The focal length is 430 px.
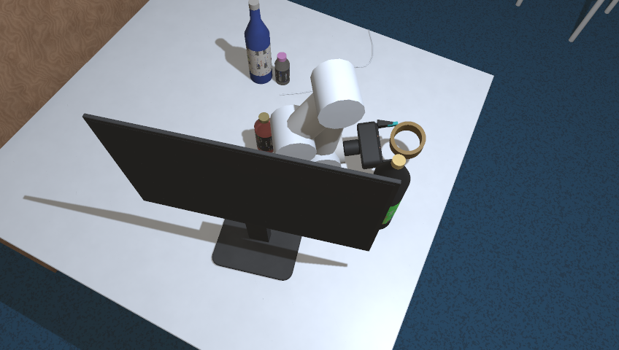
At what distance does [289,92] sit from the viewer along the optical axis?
1.42 meters

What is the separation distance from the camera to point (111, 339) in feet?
5.41

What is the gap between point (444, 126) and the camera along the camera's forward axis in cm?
137.6

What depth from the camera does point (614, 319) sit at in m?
1.74

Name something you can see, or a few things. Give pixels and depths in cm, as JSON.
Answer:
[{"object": "monitor", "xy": [250, 194], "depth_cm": 88.7}, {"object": "bottle", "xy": [282, 69], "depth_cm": 137.0}]

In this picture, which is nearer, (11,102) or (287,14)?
(11,102)

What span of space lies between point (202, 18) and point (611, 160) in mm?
2008

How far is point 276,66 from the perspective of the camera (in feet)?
4.50

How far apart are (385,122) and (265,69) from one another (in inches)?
17.14

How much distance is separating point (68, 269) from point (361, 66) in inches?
42.59

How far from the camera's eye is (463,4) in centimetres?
260.8

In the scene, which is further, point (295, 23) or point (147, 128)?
point (295, 23)

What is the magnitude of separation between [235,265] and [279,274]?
0.12 meters

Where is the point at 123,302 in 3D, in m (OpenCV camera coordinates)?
(-0.471, 0.323, 1.087)

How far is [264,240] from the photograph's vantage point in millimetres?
1154

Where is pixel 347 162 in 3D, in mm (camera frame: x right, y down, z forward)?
(116, -37, 1301)

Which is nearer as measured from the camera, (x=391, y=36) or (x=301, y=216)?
(x=301, y=216)

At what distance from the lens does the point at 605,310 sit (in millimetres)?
1754
